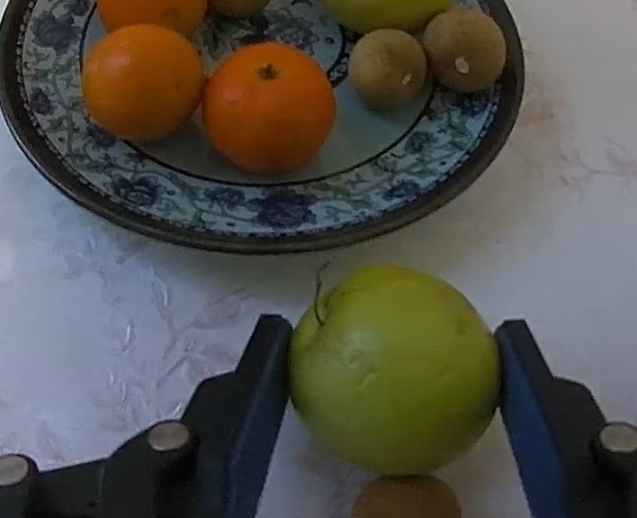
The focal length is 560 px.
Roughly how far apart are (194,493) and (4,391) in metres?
0.08

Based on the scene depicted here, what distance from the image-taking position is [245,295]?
5.65 inches

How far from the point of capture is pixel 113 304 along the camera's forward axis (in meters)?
0.14

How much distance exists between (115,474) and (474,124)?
138 millimetres

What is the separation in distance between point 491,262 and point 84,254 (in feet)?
0.38

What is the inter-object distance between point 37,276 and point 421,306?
0.10 m

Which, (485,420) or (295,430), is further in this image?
(295,430)

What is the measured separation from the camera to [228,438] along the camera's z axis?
0.08 m

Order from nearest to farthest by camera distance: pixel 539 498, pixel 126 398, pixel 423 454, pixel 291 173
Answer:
pixel 539 498 < pixel 423 454 < pixel 126 398 < pixel 291 173

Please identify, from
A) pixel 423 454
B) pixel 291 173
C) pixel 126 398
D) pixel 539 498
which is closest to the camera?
pixel 539 498

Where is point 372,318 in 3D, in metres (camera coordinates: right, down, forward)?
(0.010, 0.011, 0.101)

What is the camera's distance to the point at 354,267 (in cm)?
15.0

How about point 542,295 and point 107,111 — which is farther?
point 542,295

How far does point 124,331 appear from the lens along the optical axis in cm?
13.5

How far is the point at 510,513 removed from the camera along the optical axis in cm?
12.7

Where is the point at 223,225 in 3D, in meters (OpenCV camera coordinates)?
(-0.024, -0.008, 0.137)

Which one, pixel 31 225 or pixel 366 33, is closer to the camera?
pixel 31 225

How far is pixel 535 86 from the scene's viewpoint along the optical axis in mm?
189

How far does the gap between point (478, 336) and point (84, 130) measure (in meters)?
0.12

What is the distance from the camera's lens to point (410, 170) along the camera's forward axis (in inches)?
6.11

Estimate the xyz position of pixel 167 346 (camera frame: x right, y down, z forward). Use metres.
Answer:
(-0.038, 0.022, 0.135)

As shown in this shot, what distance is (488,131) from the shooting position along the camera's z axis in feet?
0.51

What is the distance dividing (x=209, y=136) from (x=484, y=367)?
8.9 centimetres
